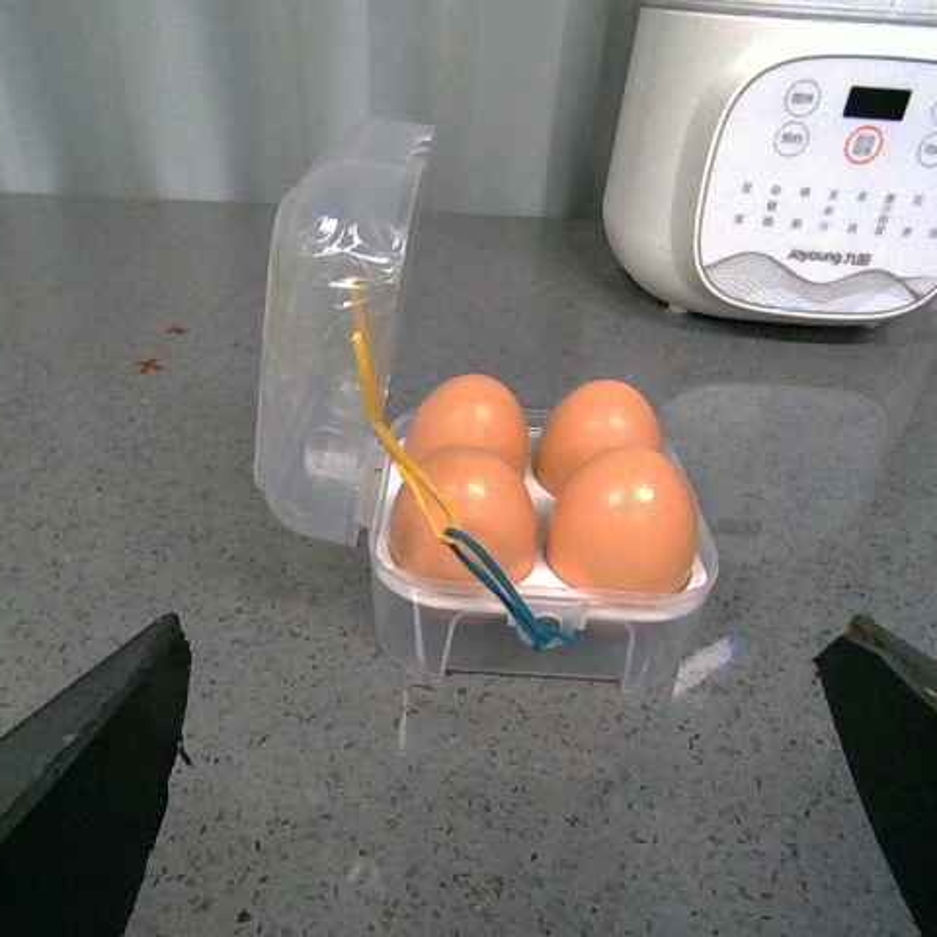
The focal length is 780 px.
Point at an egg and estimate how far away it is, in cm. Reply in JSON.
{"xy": [625, 512], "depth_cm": 21.0}
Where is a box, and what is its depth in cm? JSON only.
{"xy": [326, 477], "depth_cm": 19.9}
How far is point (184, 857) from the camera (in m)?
0.181
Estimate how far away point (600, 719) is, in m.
0.221
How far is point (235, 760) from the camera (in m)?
0.203
